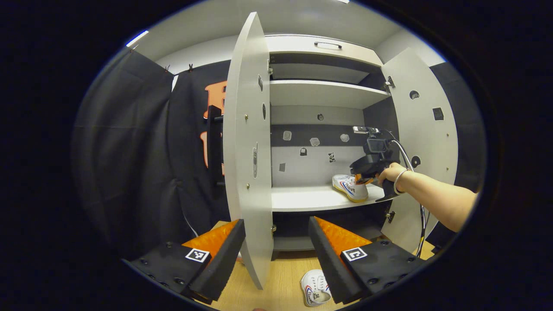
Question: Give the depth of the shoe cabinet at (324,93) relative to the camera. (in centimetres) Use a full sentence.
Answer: From the lens, the shoe cabinet at (324,93) is about 44.8 cm away.

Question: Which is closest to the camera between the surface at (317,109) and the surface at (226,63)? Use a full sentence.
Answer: Out of the surface at (317,109) and the surface at (226,63), closest to the camera is the surface at (317,109).

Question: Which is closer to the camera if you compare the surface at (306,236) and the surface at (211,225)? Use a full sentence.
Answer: Between the surface at (306,236) and the surface at (211,225), the one that comes first in depth is the surface at (306,236).

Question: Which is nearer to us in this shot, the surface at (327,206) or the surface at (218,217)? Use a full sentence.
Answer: Weighing the surface at (327,206) against the surface at (218,217) for camera distance, the nearer is the surface at (327,206).

